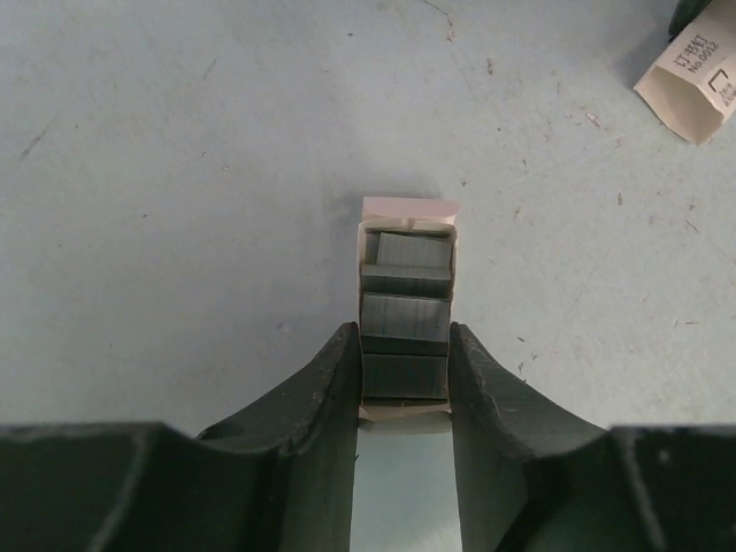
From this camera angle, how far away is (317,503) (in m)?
0.070

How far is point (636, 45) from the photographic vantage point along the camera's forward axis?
16.5 cm

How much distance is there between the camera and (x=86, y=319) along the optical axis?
0.157 meters

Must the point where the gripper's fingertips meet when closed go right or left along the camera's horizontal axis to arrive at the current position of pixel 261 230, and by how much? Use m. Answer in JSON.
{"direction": "left", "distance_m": 0.045}

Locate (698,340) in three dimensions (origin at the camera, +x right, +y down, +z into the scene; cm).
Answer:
(10.8, 2.1, 15.2)

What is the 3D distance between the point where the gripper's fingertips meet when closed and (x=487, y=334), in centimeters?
2.7

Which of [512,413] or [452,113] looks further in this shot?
[452,113]

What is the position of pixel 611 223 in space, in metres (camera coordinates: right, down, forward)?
(0.081, -0.017, 0.157)

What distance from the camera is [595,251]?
156 millimetres

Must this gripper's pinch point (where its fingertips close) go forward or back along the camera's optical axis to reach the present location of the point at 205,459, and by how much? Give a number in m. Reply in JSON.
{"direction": "back", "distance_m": 0.108}

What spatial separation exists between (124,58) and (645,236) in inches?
7.12

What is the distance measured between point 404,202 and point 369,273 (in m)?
0.024

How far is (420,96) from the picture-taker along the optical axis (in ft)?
0.538

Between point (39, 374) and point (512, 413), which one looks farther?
point (39, 374)

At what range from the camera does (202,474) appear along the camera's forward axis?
0.135 ft

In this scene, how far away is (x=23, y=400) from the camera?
0.154 meters

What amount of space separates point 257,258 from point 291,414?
83mm

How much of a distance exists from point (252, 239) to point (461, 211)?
6.7 centimetres

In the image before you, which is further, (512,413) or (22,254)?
(22,254)

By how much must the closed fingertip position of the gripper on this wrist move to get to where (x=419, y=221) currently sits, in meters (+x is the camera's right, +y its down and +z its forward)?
(0.004, -0.035, 0.001)

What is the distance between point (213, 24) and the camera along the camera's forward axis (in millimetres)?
168

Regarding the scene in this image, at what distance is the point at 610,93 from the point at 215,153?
134mm

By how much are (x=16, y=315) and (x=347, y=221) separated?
10.4cm

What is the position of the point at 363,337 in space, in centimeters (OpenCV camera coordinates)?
(-0.1, 1.9, 15.0)

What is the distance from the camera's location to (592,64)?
16.4 cm
